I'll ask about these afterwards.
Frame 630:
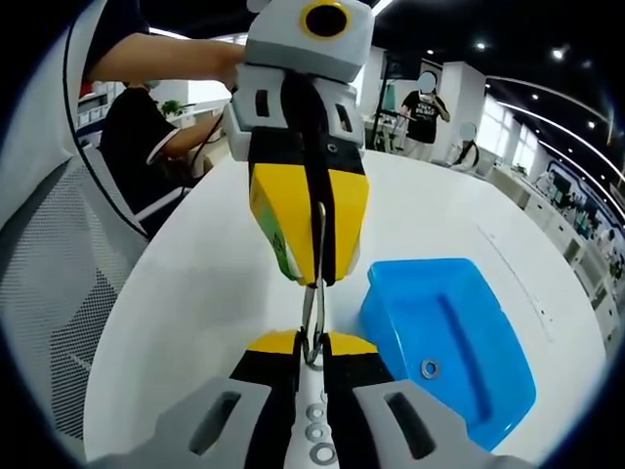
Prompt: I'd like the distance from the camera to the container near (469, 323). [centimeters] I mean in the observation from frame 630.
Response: 14.9 cm.

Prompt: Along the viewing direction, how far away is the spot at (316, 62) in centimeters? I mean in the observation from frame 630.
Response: 9.3 cm.

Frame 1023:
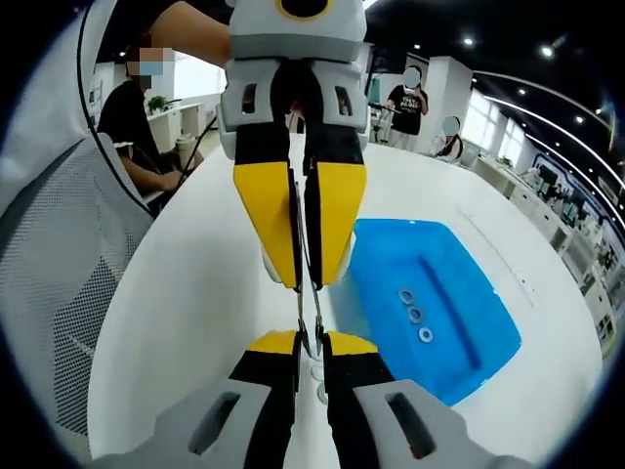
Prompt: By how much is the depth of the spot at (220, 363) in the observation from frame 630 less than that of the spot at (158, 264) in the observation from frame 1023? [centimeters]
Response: 5.2 cm.

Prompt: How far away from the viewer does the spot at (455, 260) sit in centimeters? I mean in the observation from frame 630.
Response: 16.4 cm.

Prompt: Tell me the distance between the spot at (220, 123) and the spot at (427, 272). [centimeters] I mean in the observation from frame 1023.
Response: 24.3 cm.

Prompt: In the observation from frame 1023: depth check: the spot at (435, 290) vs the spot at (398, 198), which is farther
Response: The spot at (398, 198).

